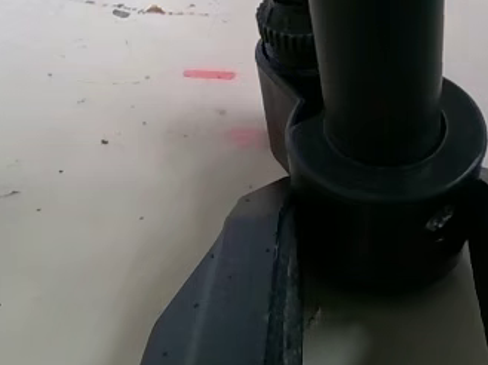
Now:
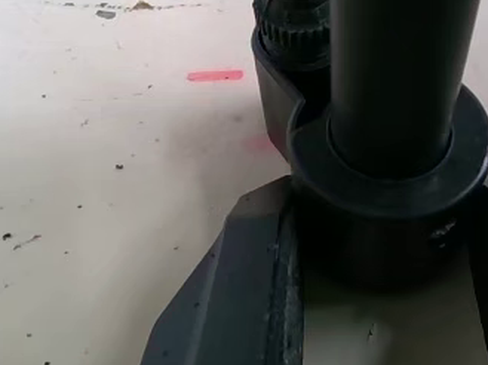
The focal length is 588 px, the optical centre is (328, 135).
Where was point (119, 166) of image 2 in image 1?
[104, 141]
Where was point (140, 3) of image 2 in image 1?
[153, 7]
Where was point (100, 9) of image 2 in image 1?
[116, 9]
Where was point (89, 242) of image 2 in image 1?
[62, 202]
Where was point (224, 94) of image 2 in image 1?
[214, 90]
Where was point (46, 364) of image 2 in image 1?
out of view
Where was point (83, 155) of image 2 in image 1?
[74, 127]
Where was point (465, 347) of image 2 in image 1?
moved
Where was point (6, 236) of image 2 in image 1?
out of view
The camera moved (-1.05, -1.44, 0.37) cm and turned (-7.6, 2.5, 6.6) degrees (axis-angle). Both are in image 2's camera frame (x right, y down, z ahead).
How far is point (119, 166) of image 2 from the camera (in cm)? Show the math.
Match in image 1: (104, 141)
Lens distortion: small
Corrected for the turn = (104, 141) rotated by (7.6, -2.5, -6.6) degrees = (71, 90)
Parallax in y = 90 - 166 = -76 px
Pixels from centre = 90 - 135 = -45 px
Depth = (focal length * move down - pixels from centre * move ahead) / parallax = (588 * (-1.44) - (-45) * 0.37) / (-76) = (-846.72 - (-16.65)) / (-76) = -830.07 / (-76) = 10.9 cm
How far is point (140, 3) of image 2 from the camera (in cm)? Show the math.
Match in image 1: (153, 7)
Lens distortion: small
Corrected for the turn = (153, 7) rotated by (7.6, -2.5, -6.6) degrees = (99, -56)
Parallax in y = -56 - 3 = -59 px
Pixels from centre = -56 - 135 = -191 px
Depth = (focal length * move down - pixels from centre * move ahead) / parallax = (588 * (-1.44) - (-191) * 0.37) / (-59) = (-846.72 - (-70.67)) / (-59) = -776.05 / (-59) = 13.2 cm
